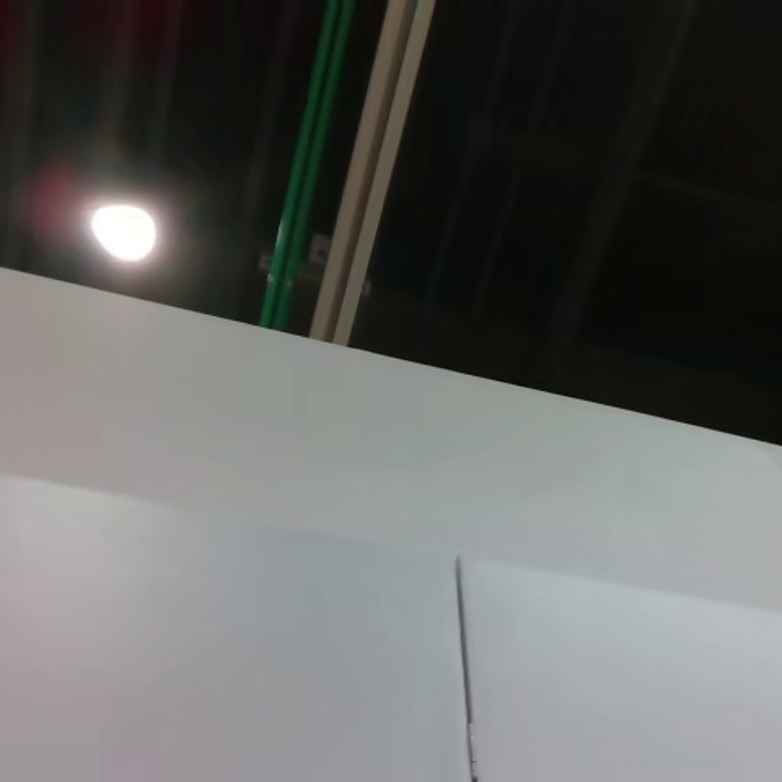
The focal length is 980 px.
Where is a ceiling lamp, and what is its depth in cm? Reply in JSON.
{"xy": [124, 228], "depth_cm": 226.6}
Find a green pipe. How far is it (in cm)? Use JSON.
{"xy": [313, 163], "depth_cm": 222.5}
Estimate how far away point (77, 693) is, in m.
0.569
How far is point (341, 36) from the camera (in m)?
2.083
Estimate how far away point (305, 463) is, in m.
0.867
